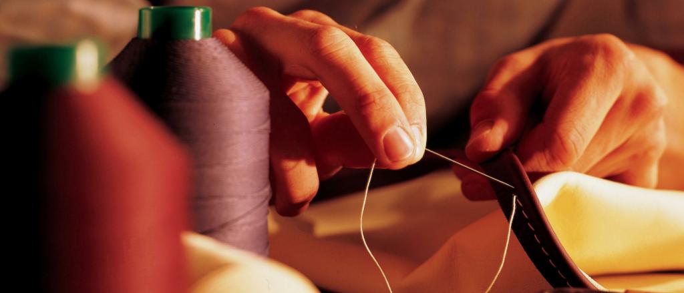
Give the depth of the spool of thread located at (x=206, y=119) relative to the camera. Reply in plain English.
Depth: 511 millimetres.
